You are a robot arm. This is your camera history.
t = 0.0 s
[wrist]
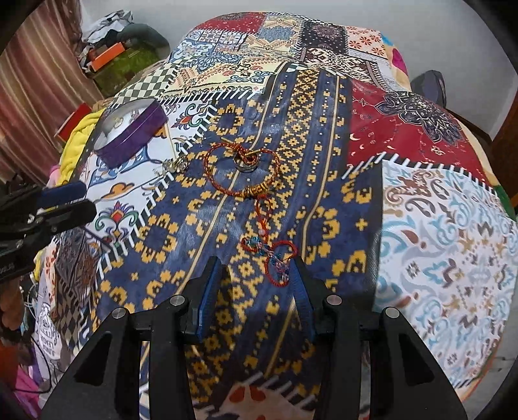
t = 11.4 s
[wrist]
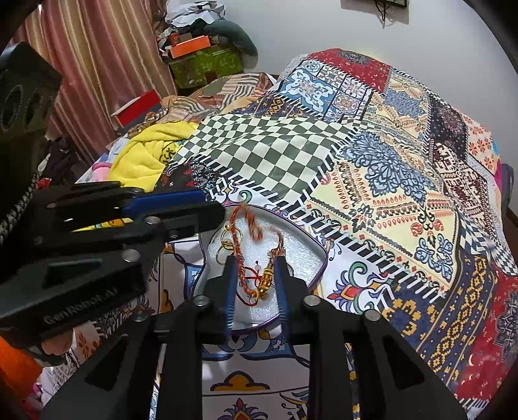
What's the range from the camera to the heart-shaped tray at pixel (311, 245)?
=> about 13.8 cm
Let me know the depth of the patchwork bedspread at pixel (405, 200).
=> about 15.2 cm
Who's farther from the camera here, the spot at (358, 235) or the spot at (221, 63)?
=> the spot at (221, 63)
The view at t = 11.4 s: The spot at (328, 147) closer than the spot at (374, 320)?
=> no
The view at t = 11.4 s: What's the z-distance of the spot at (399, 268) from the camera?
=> about 13.0 cm
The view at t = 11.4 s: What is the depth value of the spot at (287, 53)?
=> about 110.3 cm
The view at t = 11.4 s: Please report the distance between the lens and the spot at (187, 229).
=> about 10.1 cm
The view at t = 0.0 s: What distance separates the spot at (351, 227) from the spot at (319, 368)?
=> about 8.1 cm
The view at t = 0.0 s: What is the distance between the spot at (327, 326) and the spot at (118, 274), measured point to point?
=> about 14.3 cm
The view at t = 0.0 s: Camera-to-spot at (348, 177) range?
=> about 13.2 cm
